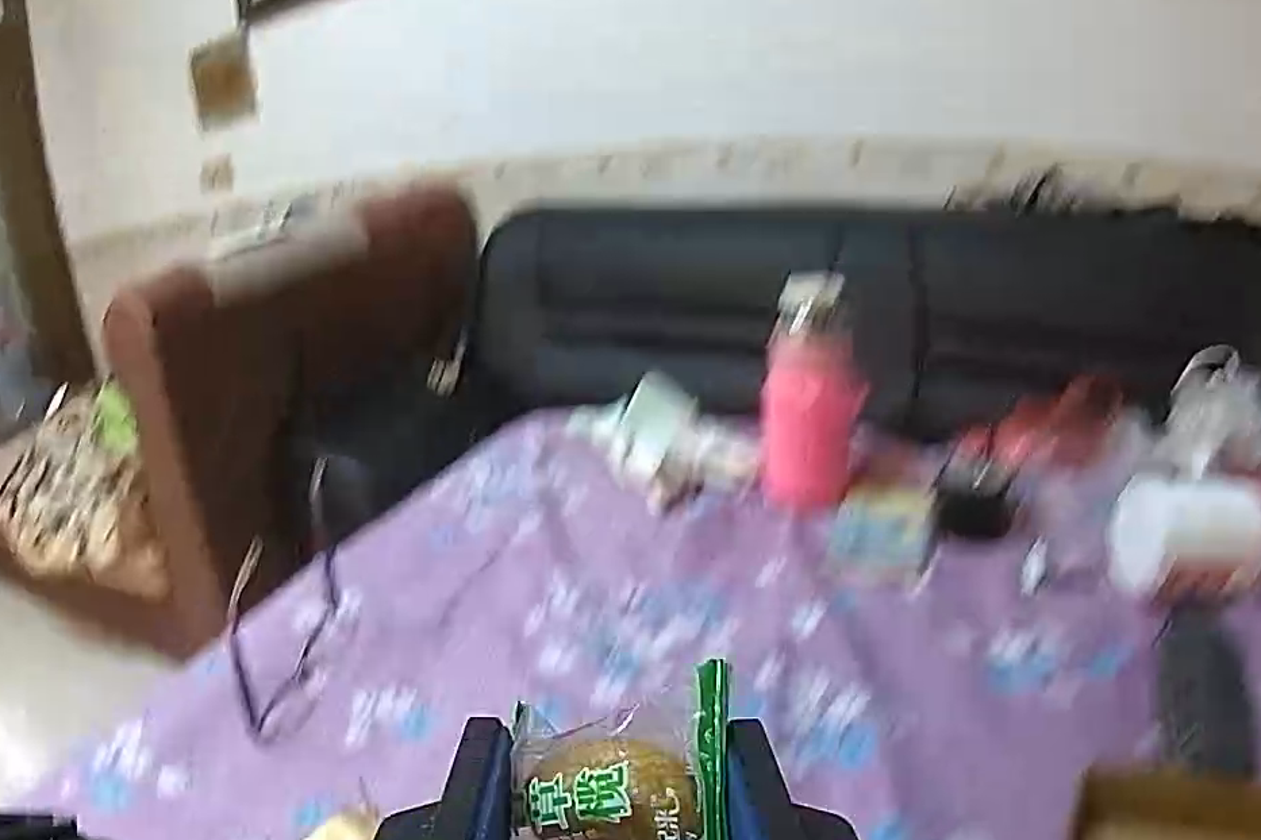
As seen in the frame, should the green packet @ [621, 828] be carried up or down to reach the pink bottle? Up
For grasp planning: is the width of the pink bottle less than 56 mm? Answer yes or no. No
Would a robot that picked up the green packet and carried it to the pink bottle need to move it farther from the camera or closer to the camera? Farther
